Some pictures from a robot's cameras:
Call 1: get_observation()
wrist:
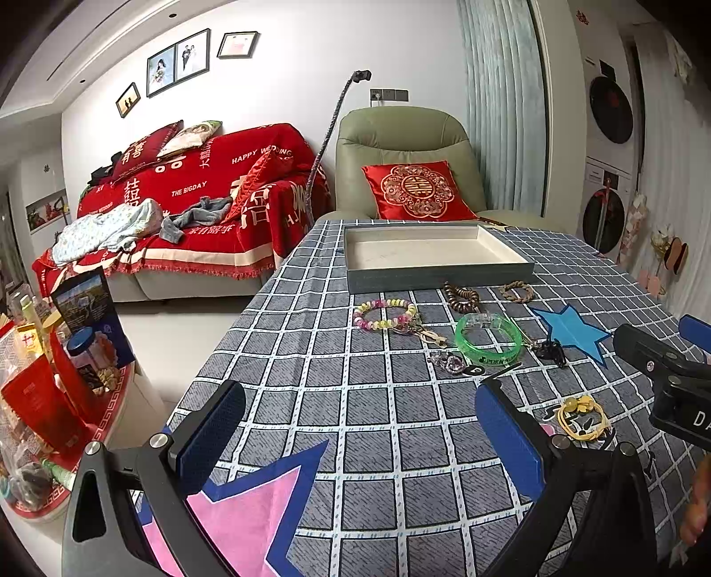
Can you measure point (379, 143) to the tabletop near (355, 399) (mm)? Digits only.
1346
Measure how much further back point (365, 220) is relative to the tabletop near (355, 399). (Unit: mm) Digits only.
466
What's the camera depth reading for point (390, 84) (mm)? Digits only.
1412
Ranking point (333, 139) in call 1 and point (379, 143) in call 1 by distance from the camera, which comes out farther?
point (333, 139) in call 1
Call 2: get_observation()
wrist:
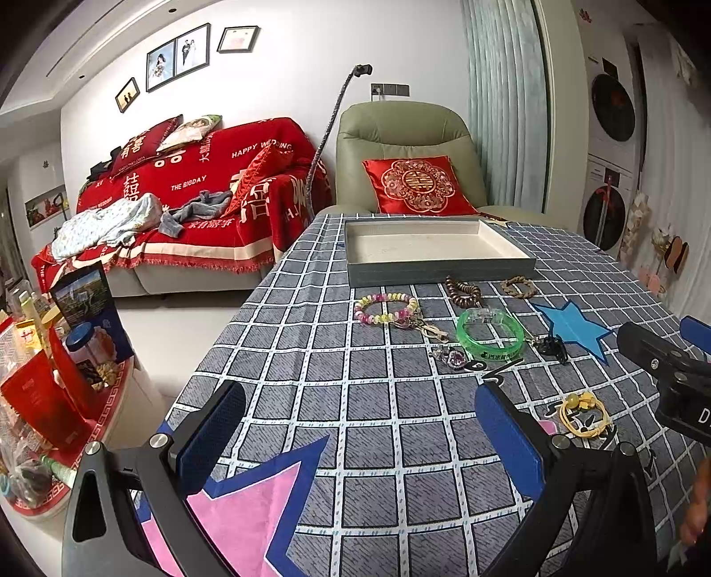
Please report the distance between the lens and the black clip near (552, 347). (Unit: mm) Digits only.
231
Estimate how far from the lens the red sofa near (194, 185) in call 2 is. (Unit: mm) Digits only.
1456
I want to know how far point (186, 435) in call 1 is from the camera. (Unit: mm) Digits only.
65
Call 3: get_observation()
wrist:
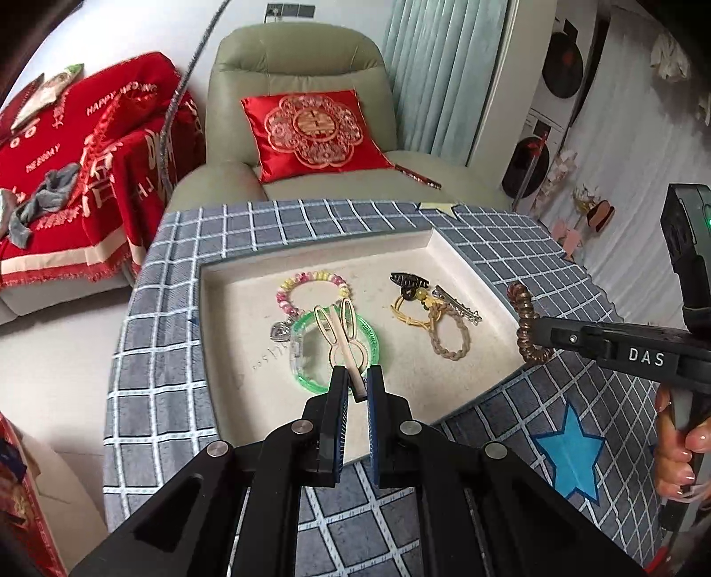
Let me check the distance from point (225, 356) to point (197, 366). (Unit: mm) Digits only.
28
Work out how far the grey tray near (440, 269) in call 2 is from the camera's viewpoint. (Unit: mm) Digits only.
354
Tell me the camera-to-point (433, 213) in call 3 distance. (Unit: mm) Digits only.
452
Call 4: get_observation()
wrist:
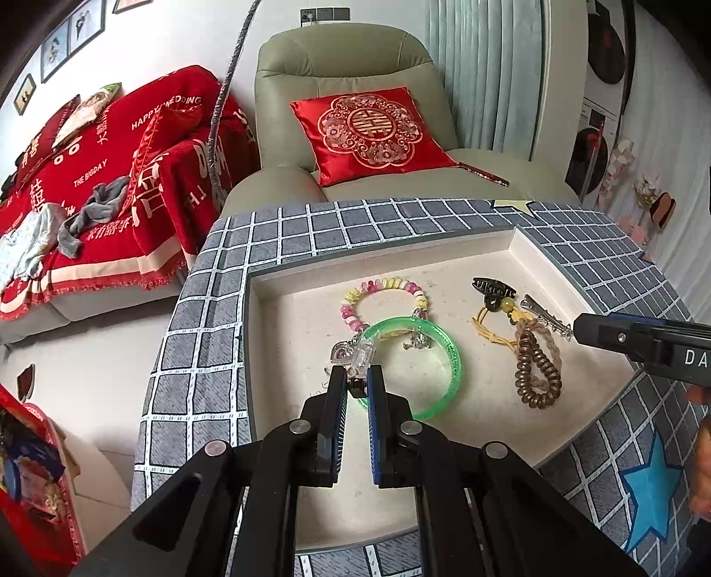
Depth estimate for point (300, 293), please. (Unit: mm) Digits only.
247
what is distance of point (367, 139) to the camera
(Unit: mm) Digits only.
675
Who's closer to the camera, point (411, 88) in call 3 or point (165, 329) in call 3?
point (165, 329) in call 3
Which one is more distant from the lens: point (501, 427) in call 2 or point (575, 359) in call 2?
point (575, 359) in call 2
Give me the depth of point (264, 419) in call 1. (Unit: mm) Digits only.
203
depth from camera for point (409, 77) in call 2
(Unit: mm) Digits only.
1367
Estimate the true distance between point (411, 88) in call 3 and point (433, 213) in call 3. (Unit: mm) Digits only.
974
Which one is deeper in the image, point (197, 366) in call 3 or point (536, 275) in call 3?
point (536, 275) in call 3
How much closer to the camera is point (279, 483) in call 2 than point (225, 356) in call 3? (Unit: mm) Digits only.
62
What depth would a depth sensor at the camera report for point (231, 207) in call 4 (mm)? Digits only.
497
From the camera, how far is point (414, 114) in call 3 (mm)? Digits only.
1006
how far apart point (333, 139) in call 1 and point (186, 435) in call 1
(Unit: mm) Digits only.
1829
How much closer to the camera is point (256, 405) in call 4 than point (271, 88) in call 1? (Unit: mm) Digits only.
1264
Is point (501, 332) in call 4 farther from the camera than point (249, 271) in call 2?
no
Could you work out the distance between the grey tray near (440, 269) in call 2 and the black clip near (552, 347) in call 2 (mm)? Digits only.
179
